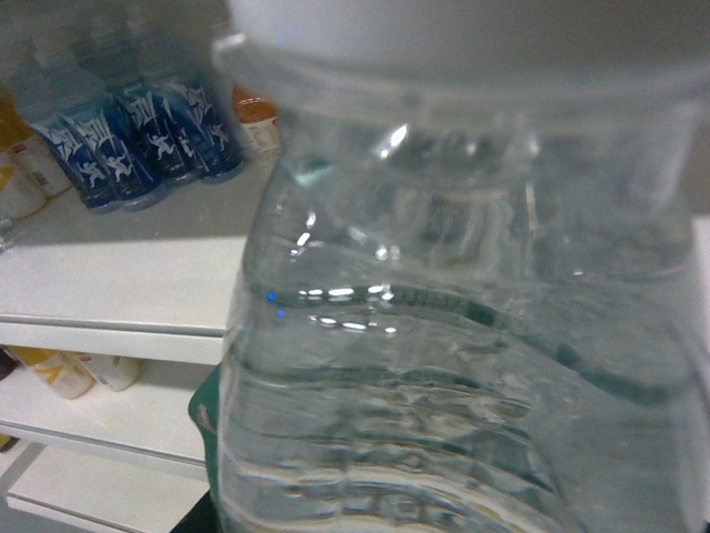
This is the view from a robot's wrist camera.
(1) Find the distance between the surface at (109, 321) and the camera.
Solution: roughly 0.442 metres
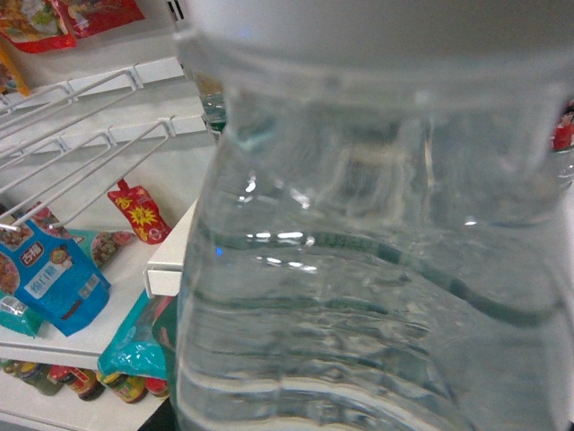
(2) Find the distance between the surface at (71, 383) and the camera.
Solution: roughly 0.881 metres
